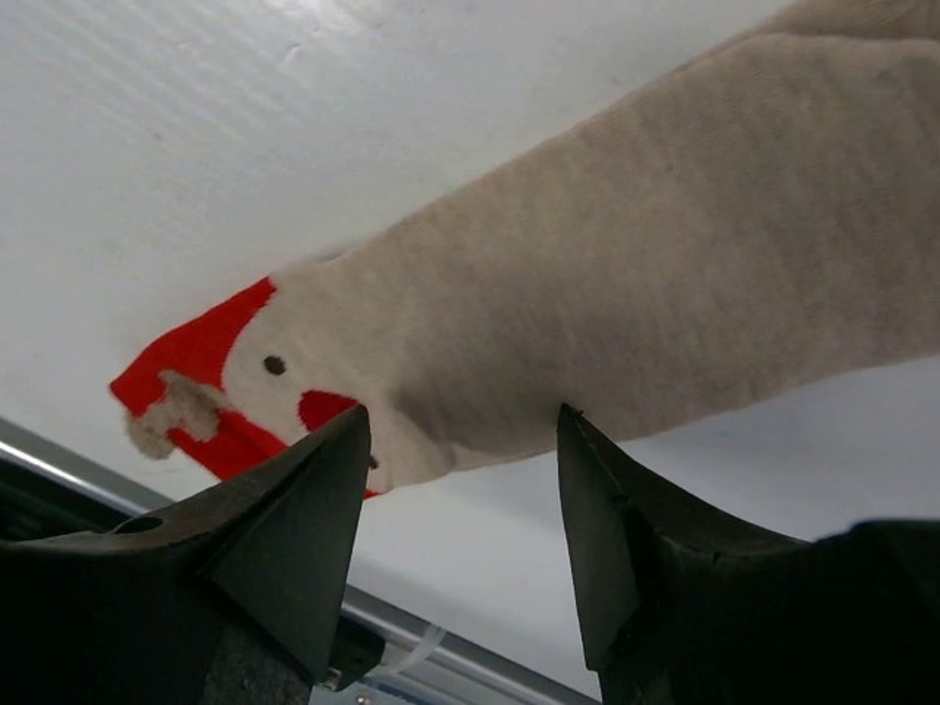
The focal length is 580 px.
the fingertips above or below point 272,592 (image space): Above.
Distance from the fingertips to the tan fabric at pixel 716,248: 7.3 cm.
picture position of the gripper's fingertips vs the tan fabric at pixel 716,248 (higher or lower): Lower.
